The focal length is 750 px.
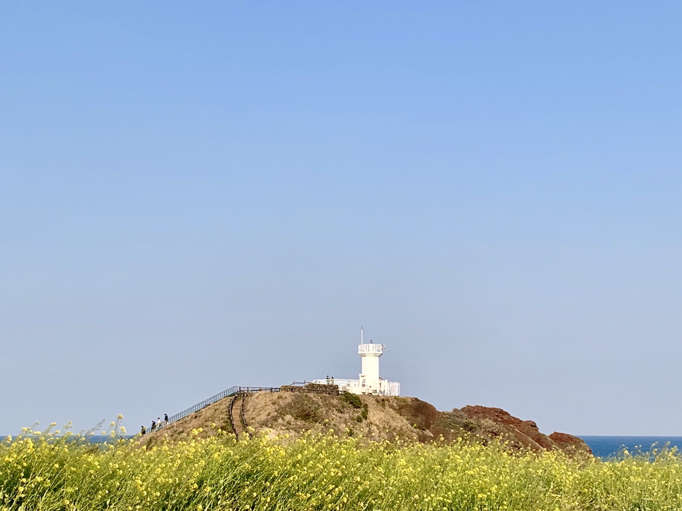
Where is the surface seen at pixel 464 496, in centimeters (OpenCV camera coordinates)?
(211, 412, 1262)

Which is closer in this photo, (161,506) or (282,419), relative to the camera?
(161,506)

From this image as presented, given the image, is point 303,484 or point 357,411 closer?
point 303,484

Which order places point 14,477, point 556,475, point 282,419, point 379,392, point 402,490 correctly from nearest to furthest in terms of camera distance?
point 14,477, point 402,490, point 556,475, point 282,419, point 379,392

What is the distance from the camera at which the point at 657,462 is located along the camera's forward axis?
1679 cm

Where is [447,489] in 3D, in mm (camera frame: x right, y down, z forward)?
(1828, 4036, 12743)

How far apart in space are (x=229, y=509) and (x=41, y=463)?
8.45 feet

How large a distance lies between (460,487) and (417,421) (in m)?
40.6

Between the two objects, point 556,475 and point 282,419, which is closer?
point 556,475

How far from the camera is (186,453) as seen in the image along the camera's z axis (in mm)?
11242

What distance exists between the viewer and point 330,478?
11.4 m

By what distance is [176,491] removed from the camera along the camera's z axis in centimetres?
1027

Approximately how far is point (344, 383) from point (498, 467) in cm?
4474

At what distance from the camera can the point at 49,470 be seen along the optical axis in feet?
32.0

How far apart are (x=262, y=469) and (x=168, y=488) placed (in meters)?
1.55

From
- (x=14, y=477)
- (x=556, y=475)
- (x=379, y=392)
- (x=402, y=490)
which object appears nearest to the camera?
(x=14, y=477)

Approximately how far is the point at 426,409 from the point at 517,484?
4189cm

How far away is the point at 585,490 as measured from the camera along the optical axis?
1672cm

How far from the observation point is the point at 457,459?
46.8 feet

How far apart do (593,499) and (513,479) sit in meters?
4.01

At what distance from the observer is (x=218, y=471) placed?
10852mm

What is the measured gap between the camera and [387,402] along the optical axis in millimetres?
55121

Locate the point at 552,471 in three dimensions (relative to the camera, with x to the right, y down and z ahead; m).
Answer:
(4.35, 4.45, 15.18)
